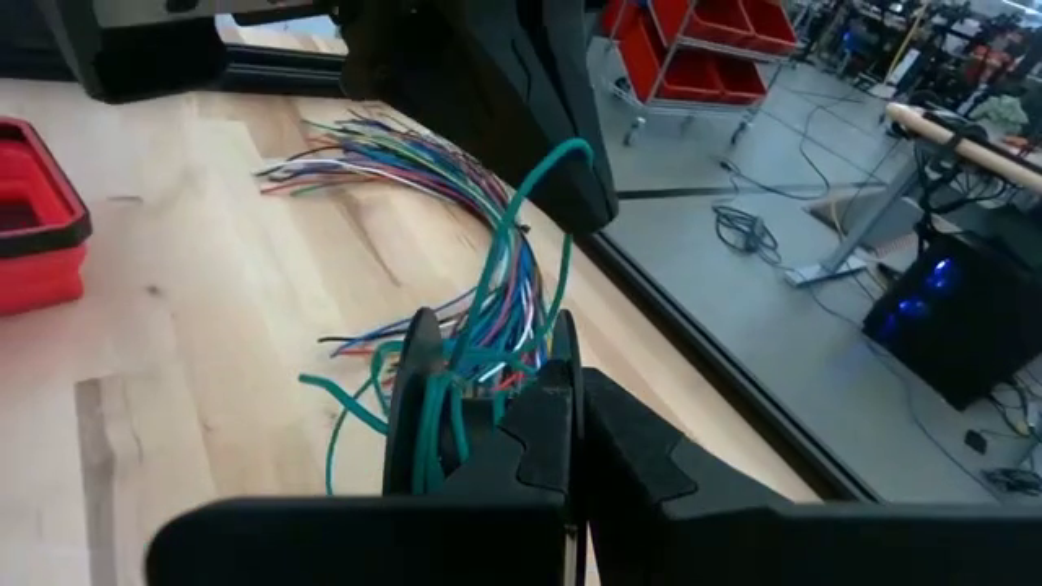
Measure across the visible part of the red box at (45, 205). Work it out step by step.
Actual size ≈ 8.8 cm
Opposite edges: (45, 145), (45, 305)
Size in pixels = 305 - 145 = 160 px
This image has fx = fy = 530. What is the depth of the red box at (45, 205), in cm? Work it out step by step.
Distance from the camera = focal length · actual size / size in pixels = 530 · 8.8 / 160 = 29.1 cm
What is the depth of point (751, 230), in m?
2.553
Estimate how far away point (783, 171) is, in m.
3.453
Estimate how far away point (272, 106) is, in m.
0.503
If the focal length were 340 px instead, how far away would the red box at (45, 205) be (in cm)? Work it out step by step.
Distance from the camera = focal length · actual size / size in pixels = 340 · 8.8 / 160 = 18.7 cm
